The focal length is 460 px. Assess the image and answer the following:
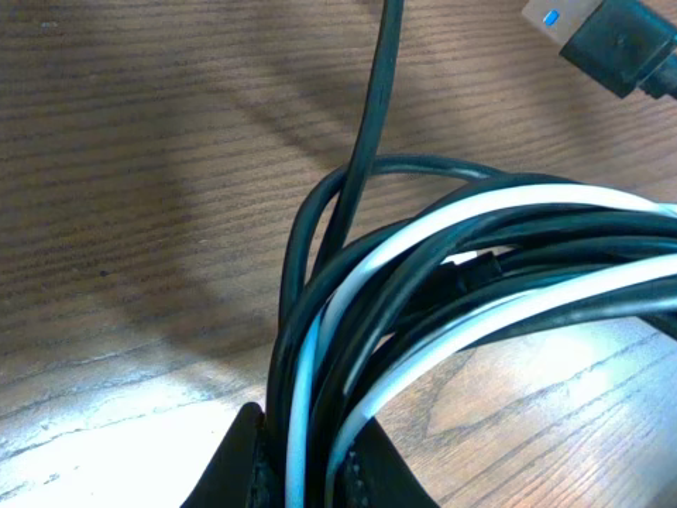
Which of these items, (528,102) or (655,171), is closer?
(528,102)

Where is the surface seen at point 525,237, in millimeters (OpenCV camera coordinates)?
(34, -3, 86)

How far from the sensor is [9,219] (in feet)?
0.39

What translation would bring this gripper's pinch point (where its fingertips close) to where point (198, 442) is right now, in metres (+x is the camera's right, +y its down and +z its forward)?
(-0.038, 0.028, 0.052)

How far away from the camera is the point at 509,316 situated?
0.08 metres

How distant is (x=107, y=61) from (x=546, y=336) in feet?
0.74

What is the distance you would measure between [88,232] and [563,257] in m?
0.12

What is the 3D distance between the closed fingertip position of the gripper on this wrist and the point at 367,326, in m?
0.03

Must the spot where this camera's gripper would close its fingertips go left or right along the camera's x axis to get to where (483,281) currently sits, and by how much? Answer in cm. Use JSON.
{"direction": "right", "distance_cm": 3.4}

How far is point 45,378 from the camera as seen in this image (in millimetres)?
124

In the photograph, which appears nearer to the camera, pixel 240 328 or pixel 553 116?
pixel 240 328

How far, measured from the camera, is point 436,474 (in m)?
0.20

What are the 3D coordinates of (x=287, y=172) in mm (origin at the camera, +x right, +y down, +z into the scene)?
(-19, -29, 162)

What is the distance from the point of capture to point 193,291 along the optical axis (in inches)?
5.72

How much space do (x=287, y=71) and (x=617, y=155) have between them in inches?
7.96

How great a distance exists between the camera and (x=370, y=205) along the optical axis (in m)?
0.18

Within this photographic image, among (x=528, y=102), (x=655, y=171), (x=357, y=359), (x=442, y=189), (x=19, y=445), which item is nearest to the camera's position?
(x=357, y=359)

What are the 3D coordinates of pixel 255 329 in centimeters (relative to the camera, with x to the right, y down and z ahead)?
(-2.9, 2.6, 15.6)

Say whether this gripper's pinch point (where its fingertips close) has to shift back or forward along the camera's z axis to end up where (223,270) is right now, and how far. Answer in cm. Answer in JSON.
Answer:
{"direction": "forward", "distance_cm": 5.6}

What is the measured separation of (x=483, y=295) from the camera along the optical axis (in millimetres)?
81

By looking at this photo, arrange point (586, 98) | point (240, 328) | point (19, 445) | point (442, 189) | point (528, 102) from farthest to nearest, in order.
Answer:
point (586, 98)
point (528, 102)
point (442, 189)
point (240, 328)
point (19, 445)

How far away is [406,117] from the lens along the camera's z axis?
0.622ft

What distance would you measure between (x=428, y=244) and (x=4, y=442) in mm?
126

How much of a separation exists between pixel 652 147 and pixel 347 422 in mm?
293

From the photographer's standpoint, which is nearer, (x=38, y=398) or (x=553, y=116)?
(x=38, y=398)

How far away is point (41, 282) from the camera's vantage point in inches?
4.84
